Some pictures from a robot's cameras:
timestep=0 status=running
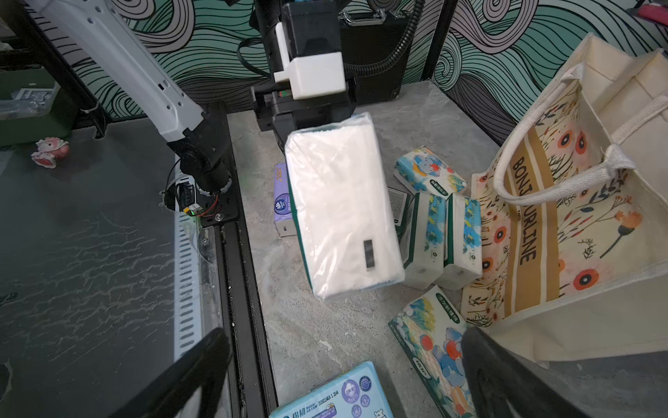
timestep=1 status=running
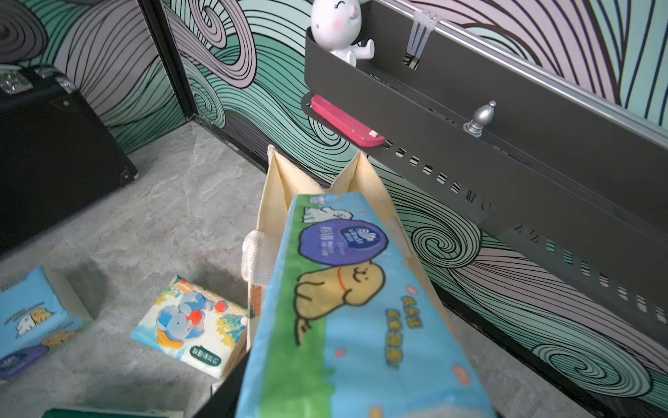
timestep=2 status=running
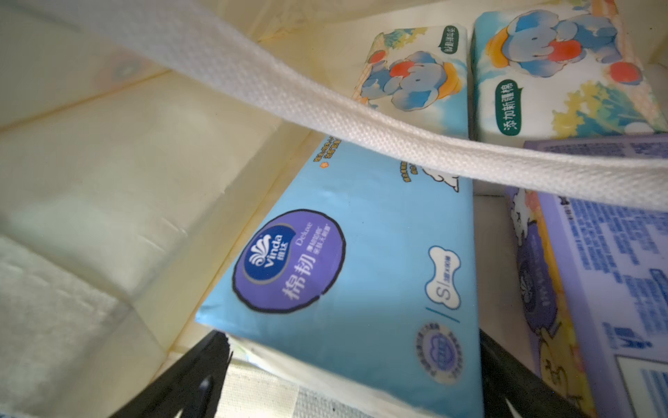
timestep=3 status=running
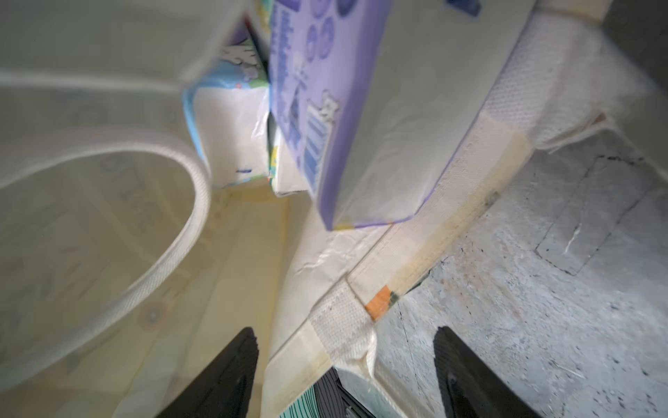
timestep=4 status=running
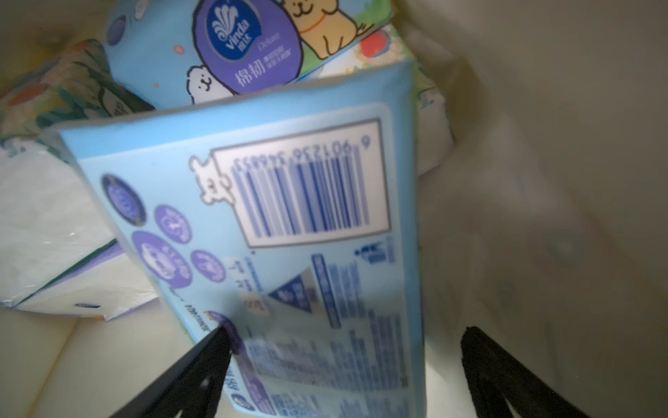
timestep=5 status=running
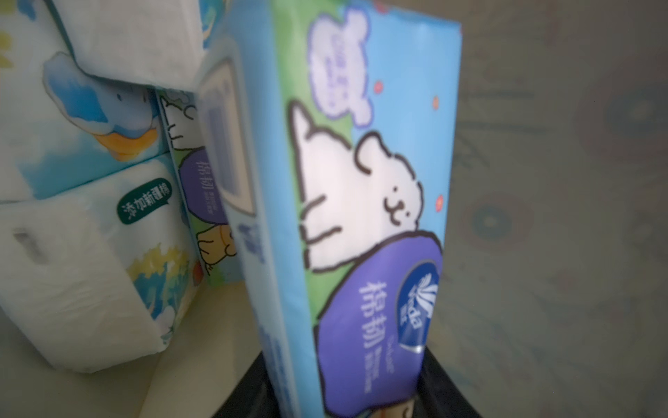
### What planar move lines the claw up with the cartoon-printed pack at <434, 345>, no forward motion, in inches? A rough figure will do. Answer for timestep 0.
5 right, then 9 down

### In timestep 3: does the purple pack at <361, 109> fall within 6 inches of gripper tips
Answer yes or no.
Yes

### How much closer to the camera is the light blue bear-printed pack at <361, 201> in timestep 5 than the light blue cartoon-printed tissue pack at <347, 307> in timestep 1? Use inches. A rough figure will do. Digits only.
1

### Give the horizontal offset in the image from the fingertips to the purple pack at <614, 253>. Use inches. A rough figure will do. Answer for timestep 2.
4 right

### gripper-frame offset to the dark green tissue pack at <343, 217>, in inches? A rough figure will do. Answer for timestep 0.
0 right, then 1 up, then 2 forward

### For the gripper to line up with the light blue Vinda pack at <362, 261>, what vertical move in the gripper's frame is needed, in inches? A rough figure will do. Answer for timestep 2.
1 up

